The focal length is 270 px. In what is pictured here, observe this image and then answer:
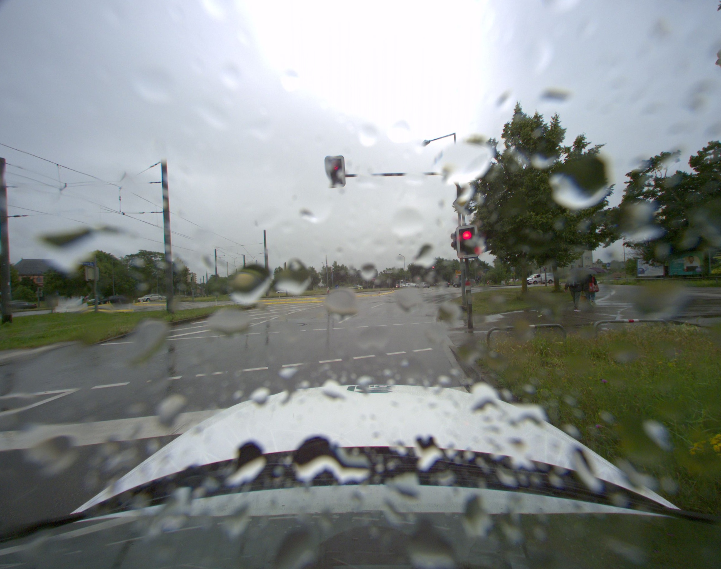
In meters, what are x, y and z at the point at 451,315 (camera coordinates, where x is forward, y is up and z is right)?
(11.05, -1.30, 3.50)

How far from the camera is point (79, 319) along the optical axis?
1585 cm

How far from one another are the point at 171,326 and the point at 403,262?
3821cm

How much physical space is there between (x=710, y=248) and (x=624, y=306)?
3725cm

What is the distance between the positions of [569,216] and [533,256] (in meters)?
9.93

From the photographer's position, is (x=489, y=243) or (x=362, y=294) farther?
(x=362, y=294)

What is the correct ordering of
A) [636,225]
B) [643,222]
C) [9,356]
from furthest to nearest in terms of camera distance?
[636,225] → [643,222] → [9,356]

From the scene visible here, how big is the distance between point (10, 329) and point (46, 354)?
1045cm

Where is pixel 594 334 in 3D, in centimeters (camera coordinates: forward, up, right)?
(518, -98, 440)

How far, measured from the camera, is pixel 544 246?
59.7 ft

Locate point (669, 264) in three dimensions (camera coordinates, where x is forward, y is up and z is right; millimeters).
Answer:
(34281, 2359, 38664)

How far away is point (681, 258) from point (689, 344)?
44308 mm

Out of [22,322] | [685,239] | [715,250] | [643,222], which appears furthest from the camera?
[643,222]

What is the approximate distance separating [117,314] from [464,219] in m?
22.2

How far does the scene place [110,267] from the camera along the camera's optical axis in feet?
236

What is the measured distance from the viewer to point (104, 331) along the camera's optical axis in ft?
28.8

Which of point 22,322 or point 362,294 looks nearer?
point 22,322

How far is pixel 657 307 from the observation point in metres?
10.2

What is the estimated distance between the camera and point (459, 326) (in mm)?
8716

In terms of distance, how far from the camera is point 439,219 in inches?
346

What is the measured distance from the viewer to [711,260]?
1179 inches

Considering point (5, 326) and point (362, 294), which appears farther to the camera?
point (362, 294)

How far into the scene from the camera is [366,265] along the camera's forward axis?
151ft
